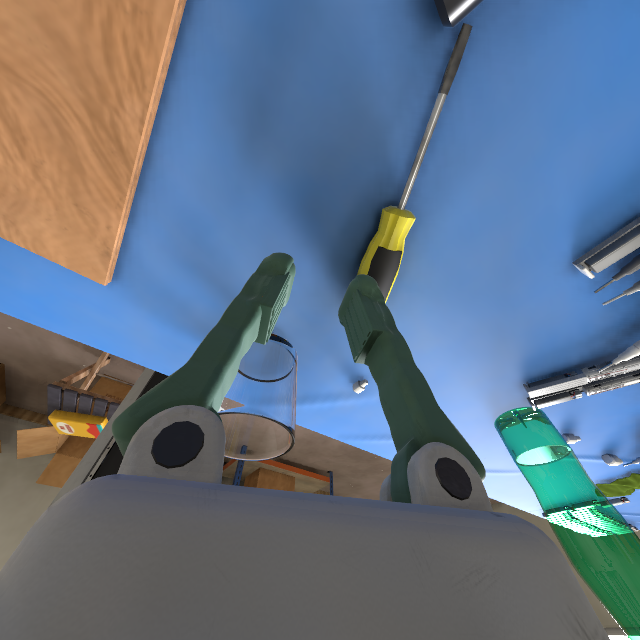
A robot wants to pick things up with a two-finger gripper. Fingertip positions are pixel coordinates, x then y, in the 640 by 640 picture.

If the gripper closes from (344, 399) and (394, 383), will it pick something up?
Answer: No

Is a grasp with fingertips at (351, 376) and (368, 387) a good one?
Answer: Yes

